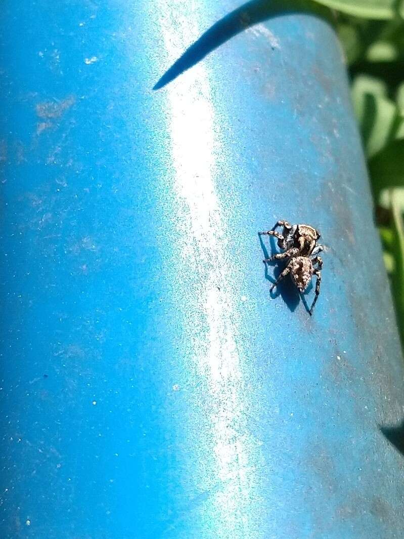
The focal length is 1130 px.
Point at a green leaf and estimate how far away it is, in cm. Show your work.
Position in the image: (374, 113)
Edges: (367, 76), (382, 149)
Span in the image = √((382 - 367)² + (149 - 76)²) = 75 px
True span ≈ 1.1 cm
Distance from the camera = focal length × true span / span in the image = 1130 × 1.1 / 75 = 16.6 cm
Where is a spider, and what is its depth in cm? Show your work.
Position in the image: (298, 255)
Edges: (286, 221), (312, 313)
Span in the image = √((312 - 286)² + (313 - 221)²) = 96 px
True span ≈ 1.0 cm
Distance from the camera = focal length × true span / span in the image = 1130 × 1.0 / 96 = 11.8 cm
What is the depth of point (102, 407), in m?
0.10
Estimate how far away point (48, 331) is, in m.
0.11
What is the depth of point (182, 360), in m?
0.11
